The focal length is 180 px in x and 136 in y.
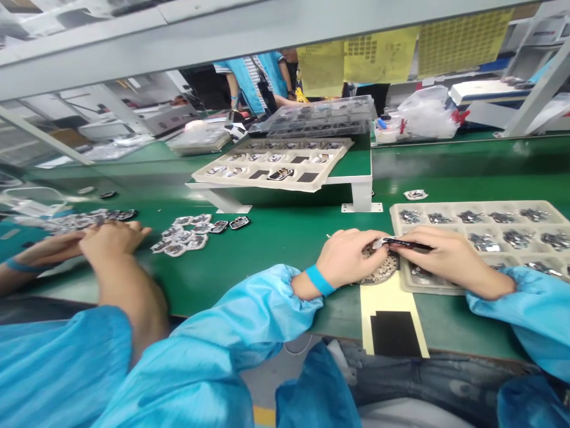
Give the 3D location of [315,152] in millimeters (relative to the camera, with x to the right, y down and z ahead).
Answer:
(65, -175, 389)

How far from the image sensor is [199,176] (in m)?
0.455

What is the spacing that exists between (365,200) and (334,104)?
0.424 meters

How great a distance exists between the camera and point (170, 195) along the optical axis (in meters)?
1.252

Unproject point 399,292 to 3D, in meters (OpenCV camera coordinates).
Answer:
(0.183, 0.171, 0.266)

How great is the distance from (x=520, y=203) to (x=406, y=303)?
1.164 ft

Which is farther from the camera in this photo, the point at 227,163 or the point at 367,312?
the point at 227,163

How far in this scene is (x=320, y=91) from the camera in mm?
523

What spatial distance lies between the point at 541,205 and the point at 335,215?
0.427 m

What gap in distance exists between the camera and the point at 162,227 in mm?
619

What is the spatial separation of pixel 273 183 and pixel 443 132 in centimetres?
67.5

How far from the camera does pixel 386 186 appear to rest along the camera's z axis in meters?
0.765

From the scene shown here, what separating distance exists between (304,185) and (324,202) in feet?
0.628

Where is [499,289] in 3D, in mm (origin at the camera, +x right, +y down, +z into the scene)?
(254, 122, 164)

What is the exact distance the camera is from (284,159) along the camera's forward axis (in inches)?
16.44

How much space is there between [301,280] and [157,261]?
396 millimetres

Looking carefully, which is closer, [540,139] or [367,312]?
[367,312]

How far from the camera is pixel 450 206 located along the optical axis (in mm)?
318

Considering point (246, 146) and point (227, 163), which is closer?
point (227, 163)

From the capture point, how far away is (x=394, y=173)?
71.0 centimetres

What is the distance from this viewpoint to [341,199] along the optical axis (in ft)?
1.550
